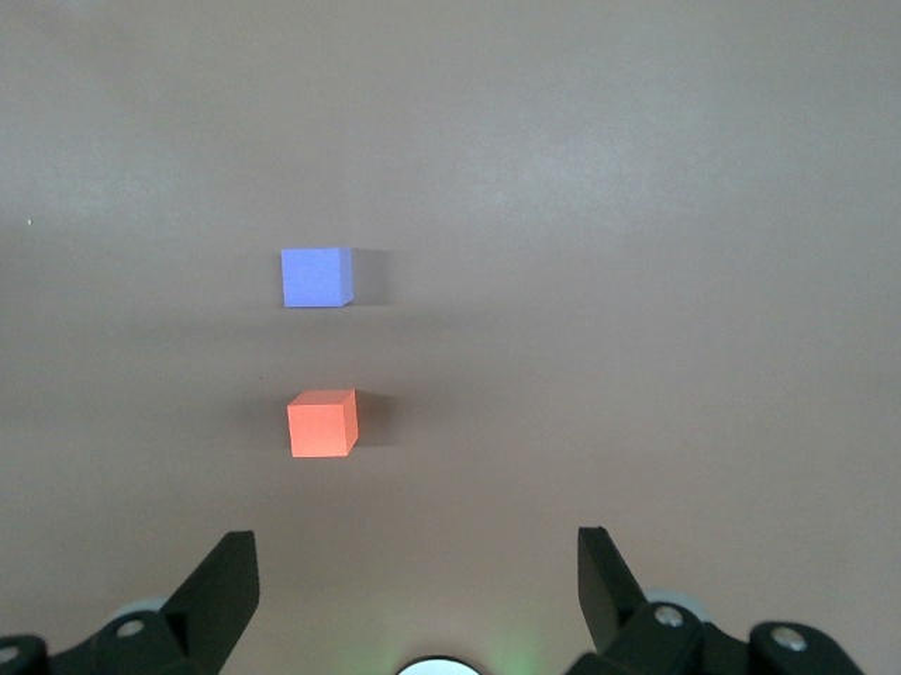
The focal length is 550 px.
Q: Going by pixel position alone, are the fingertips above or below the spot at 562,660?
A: In the 2D image, the fingertips are above the spot at 562,660.
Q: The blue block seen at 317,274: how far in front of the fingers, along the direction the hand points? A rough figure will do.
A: Along where the gripper points, the separation between its tips and the blue block seen at 317,274 is 41 cm.
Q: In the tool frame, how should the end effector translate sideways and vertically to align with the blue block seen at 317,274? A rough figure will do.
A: The sideways and vertical offset from the gripper's axis to the blue block seen at 317,274 is 13 cm left and 8 cm up.
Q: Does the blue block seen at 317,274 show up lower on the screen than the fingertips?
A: No.
